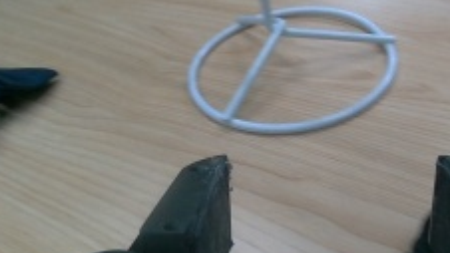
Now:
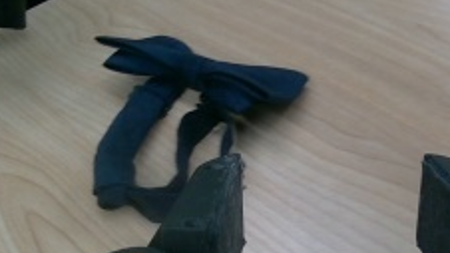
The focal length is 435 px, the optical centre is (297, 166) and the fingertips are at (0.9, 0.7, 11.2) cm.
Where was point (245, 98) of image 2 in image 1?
out of view
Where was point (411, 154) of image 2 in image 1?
[120, 111]
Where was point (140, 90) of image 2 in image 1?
out of view
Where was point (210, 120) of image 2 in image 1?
out of view
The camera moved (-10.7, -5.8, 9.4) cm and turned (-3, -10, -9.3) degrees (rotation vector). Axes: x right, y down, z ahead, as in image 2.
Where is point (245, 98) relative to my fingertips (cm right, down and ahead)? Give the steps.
Same point in image 1: out of view, so can't triangulate
Estimated depth ~ 20.7 cm
Right of the camera = (x - centre x) * depth / focal length = (245 - 297) * 20.7 / 435 = -2.5 cm
Down from the camera = (y - centre y) * depth / focal length = (98 - 166) * 20.7 / 435 = -3.2 cm
From the fingertips = (right, down, depth) - fingertips = (-2.5, -3.2, 20.7) - (0.9, 0.7, 11.2) = (-3.4, -3.9, 9.5) cm
Between the fingers? no
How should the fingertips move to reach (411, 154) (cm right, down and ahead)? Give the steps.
Same point in image 1: (120, 111)
Lens distortion: small
Corrected for the turn = (120, 111) rotated by (3, 10, 9.3) degrees = (214, 70)
Parallax in x = 214 - 411 = -197 px
Pixels from centre = 214 - 297 = -83 px
Depth = (focal length * move right - pixels from centre * move ahead) / parallax = (435 * (-10.7) - (-83) * 9.4) / (-197) = (-4654.5 - (-780.2)) / (-197) = -3874.3 / (-197) = 19.7 cm
Right of the camera = (x - centre x) * depth / focal length = (411 - 297) * 19.7 / 435 = 5.2 cm
Down from the camera = (y - centre y) * depth / focal length = (154 - 166) * 19.7 / 435 = -0.5 cm
From the fingertips = (right, down, depth) - fingertips = (5.2, -0.5, 19.7) - (0.9, 0.7, 11.2) = (4.3, -1.2, 8.5) cm
Between the fingers? no
